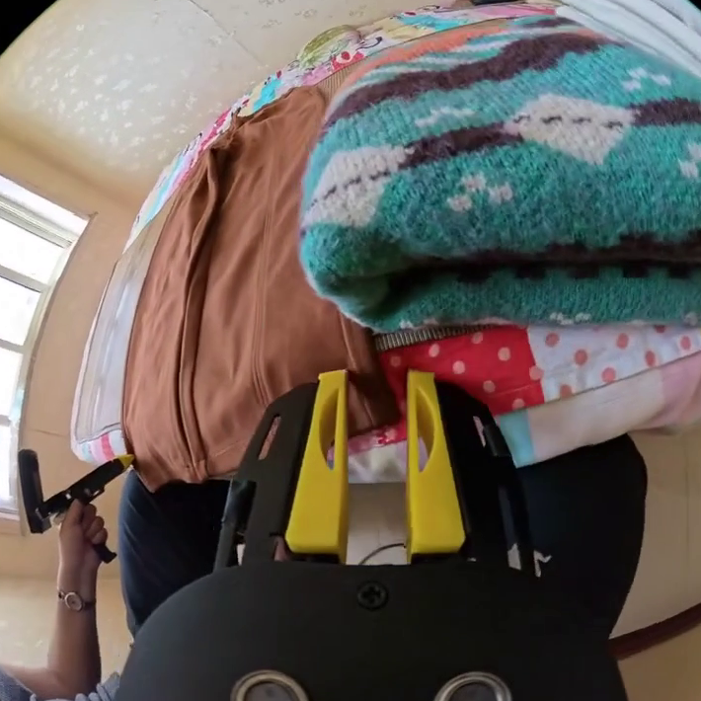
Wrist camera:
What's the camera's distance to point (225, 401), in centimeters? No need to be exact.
25
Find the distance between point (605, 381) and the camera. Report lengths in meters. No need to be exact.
0.12
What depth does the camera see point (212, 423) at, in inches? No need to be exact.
10
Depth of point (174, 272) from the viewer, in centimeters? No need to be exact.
43
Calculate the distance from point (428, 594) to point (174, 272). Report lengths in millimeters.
540
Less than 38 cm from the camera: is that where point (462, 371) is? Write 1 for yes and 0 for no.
1
